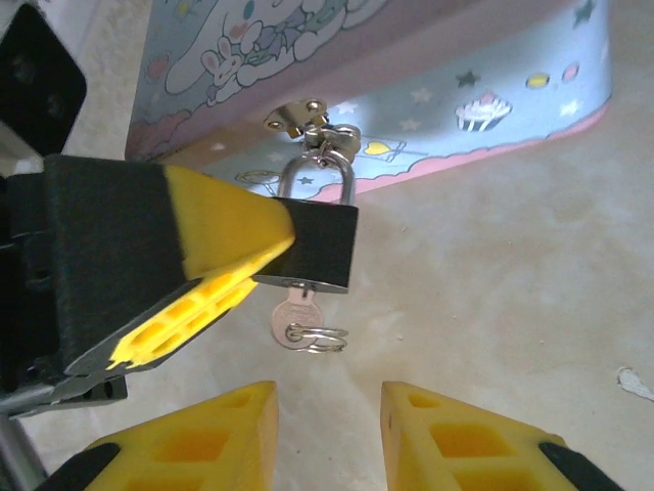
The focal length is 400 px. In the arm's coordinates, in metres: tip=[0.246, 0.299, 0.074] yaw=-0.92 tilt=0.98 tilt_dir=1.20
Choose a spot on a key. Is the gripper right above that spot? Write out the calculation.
Key: pixel (295, 316)
Going straight down, the gripper lands at: (443, 392)
Error right in the image: about -0.026 m
Error up in the image: about 0.024 m
Image right, in the arm's axes = (cos(yaw), sin(yaw)) = (cos(-0.92), sin(-0.92)) = (0.606, -0.796)
Image up, in the arm's axes = (-sin(yaw), cos(yaw)) = (0.796, 0.606)
Move = error right * image right + error up * image up = -0.026 * (0.606, -0.796) + 0.024 * (0.796, 0.606) = (0.003, 0.035) m
Target = tip + move = (0.246, 0.299) + (0.003, 0.035) = (0.249, 0.334) m
Distance to move = sqrt(0.003^2 + 0.035^2) = 0.035 m
Lined up (within 0.02 m)? 0.035 >= 0.02, so no
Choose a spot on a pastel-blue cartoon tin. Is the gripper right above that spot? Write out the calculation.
Pastel-blue cartoon tin: pixel (480, 92)
Going straight down, the gripper lands at: (443, 392)
Error right in the image: about 0.038 m
Error up in the image: about 0.083 m
Image right, in the arm's axes = (cos(yaw), sin(yaw)) = (cos(-0.92), sin(-0.92)) = (0.606, -0.796)
Image up, in the arm's axes = (-sin(yaw), cos(yaw)) = (0.796, 0.606)
Move = error right * image right + error up * image up = 0.038 * (0.606, -0.796) + 0.083 * (0.796, 0.606) = (0.089, 0.020) m
Target = tip + move = (0.246, 0.299) + (0.089, 0.020) = (0.335, 0.319) m
Distance to move = sqrt(0.089^2 + 0.020^2) = 0.091 m
Lined up (within 0.02 m)? 0.091 >= 0.02, so no
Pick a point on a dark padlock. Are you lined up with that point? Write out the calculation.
Dark padlock: pixel (325, 243)
Going straight down, the gripper lands at: (443, 392)
Error right in the image: about -0.013 m
Error up in the image: about 0.045 m
Image right, in the arm's axes = (cos(yaw), sin(yaw)) = (cos(-0.92), sin(-0.92)) = (0.606, -0.796)
Image up, in the arm's axes = (-sin(yaw), cos(yaw)) = (0.796, 0.606)
Move = error right * image right + error up * image up = -0.013 * (0.606, -0.796) + 0.045 * (0.796, 0.606) = (0.028, 0.038) m
Target = tip + move = (0.246, 0.299) + (0.028, 0.038) = (0.274, 0.337) m
Distance to move = sqrt(0.028^2 + 0.038^2) = 0.047 m
Lined up (within 0.02 m)? 0.047 >= 0.02, so no
